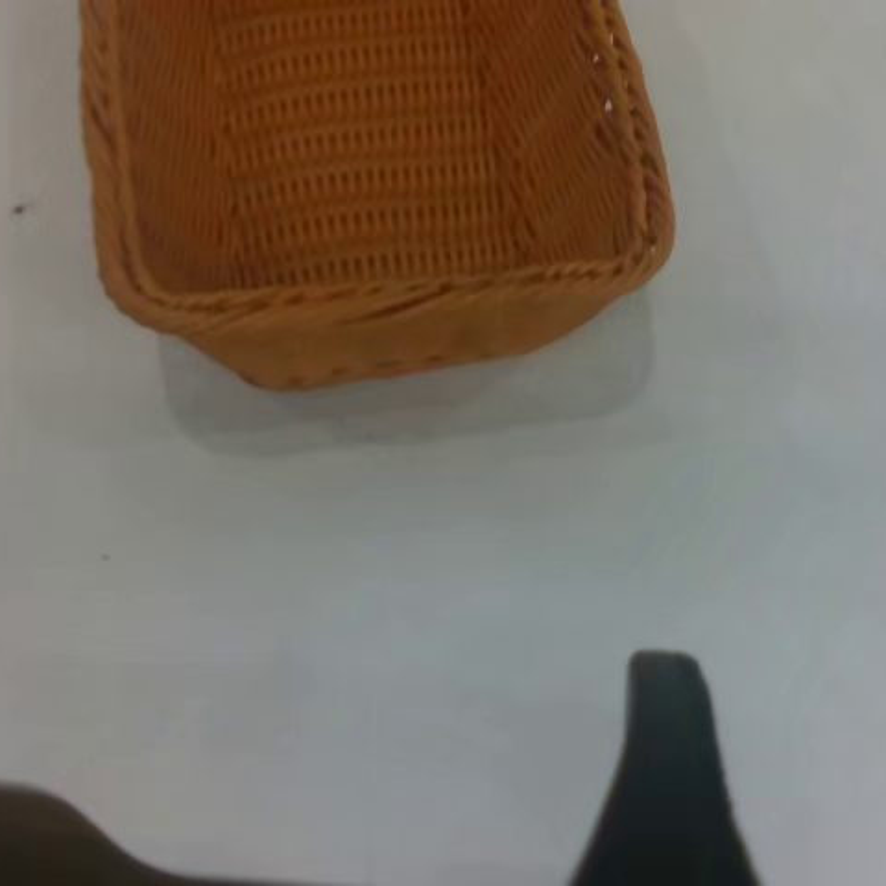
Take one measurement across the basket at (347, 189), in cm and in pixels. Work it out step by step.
Actual size ≈ 19.9 cm
Edge pixels: (93, 194), (669, 194)
Apparent size = 669 − 93 = 576 px
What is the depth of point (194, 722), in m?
0.407
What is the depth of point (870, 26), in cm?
57.6
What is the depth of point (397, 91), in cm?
51.1
